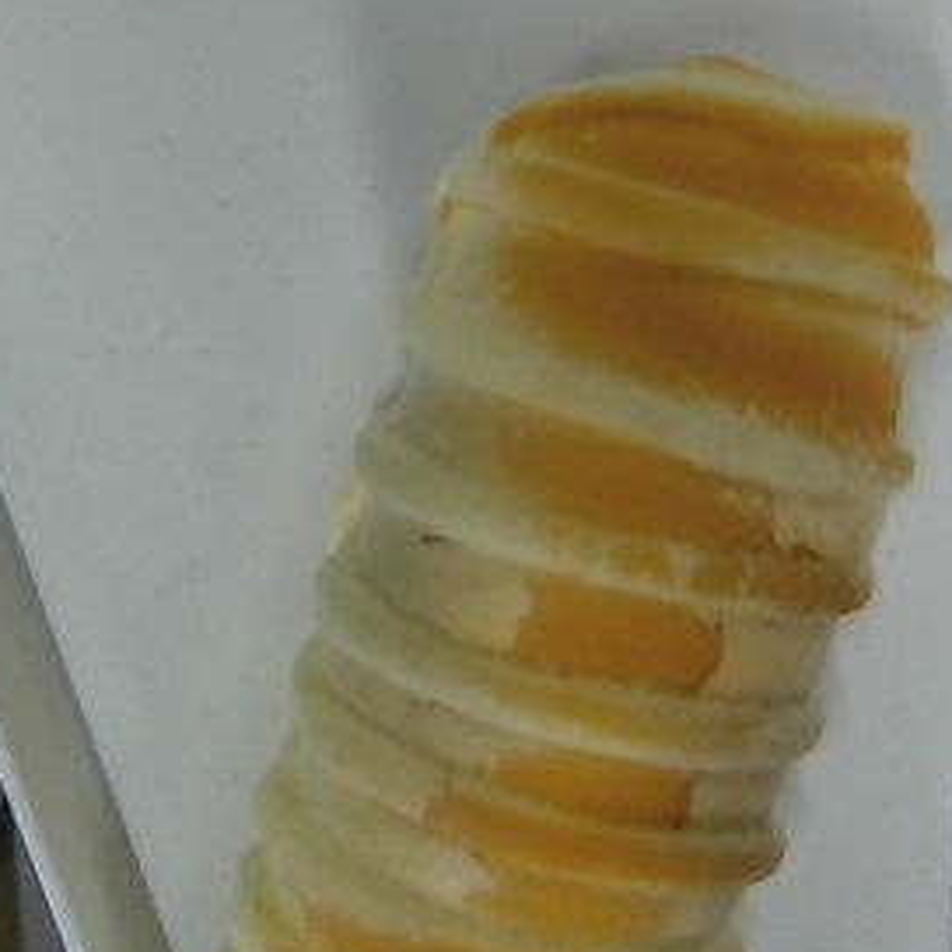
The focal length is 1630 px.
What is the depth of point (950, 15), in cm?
21.9
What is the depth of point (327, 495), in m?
0.23
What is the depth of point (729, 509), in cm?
19.1
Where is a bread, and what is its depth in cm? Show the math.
Location: (635, 460)
Endpoints: (344, 525), (818, 675)
Apparent span = √((818 - 344)² + (675 - 525)²) = 497 px
Physical span ≈ 6.1 cm
Distance from the camera = focal length × physical span / apparent span = 1630 × 6.1 / 497 = 20.0 cm
